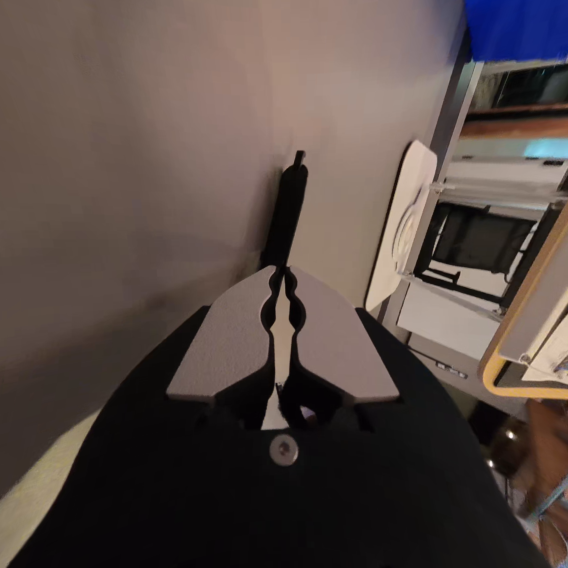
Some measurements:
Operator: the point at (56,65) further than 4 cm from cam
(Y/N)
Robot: Y
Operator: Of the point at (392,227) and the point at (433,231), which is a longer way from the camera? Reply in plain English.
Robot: Of the point at (392,227) and the point at (433,231), the one farther from the camera is the point at (433,231).
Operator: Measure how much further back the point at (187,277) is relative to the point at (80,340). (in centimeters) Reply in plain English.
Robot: With the point at (80,340) set to zero depth, the point at (187,277) sits at 2.6 cm.
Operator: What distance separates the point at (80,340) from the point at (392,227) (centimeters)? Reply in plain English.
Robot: distance from the point at (80,340) to the point at (392,227) is roughly 32.7 cm
